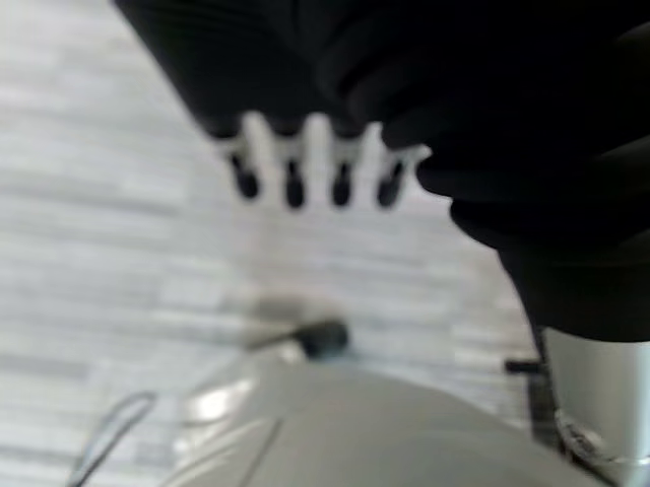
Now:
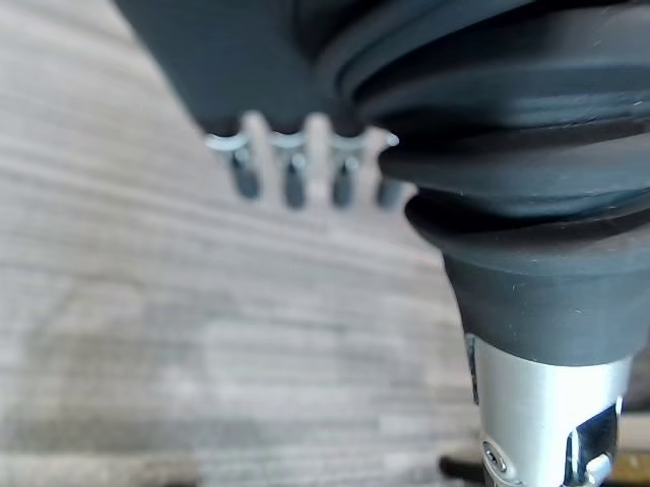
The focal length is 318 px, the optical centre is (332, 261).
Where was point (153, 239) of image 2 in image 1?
hidden
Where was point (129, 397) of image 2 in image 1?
[292, 289]
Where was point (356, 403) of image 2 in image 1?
[433, 312]
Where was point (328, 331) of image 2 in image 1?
[413, 262]
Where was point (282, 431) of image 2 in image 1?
[379, 321]
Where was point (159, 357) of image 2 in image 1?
[306, 270]
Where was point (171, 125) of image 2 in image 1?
hidden
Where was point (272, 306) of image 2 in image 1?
[372, 244]
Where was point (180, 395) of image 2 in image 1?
[318, 292]
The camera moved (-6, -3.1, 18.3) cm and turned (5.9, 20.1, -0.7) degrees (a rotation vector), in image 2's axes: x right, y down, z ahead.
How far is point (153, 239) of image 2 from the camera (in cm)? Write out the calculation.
Match in image 1: hidden, so can't triangulate
Depth: about 39.3 cm
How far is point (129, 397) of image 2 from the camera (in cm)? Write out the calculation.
Match in image 1: (292, 289)
Lens distortion: small
Without the rotation = (292, 289) rotated by (-5.9, -20.1, 0.7) degrees = (166, 327)
Shift in y = 327 - 397 = -70 px
Pixels from centre = 327 - 261 = 66 px
Depth = (focal length * move down - pixels from centre * move ahead) / shift = (318 * (-3.1) - 66 * 18.3) / (-70) = (-985.8 - 1207.8) / (-70) = -2193.6 / (-70) = 31.3 cm
